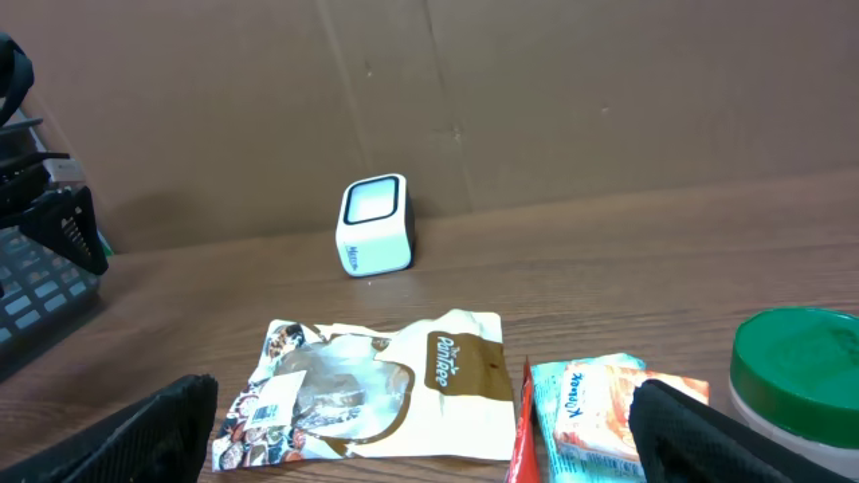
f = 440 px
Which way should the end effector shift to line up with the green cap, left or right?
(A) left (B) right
(B) right
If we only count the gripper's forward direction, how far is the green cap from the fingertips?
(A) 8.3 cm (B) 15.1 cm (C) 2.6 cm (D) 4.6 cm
(A) 8.3 cm
